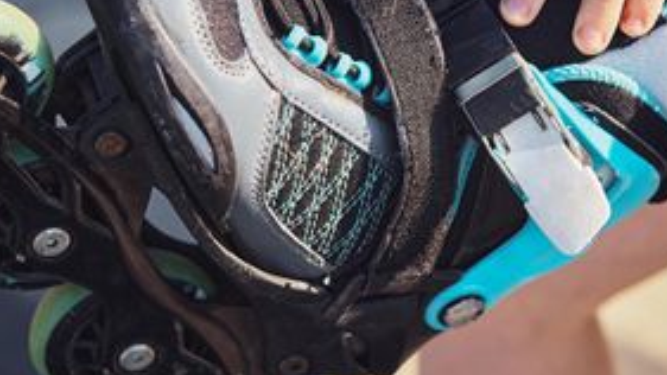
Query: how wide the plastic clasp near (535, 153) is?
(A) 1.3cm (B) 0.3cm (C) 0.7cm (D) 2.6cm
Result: D
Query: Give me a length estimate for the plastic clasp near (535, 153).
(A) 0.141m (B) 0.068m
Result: B
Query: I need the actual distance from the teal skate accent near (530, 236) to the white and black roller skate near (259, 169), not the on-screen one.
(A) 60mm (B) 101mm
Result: B
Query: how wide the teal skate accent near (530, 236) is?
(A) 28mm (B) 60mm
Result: B
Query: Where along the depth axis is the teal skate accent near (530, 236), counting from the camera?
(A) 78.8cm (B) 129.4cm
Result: A
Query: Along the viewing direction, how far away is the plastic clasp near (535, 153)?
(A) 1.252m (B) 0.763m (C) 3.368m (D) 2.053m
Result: B
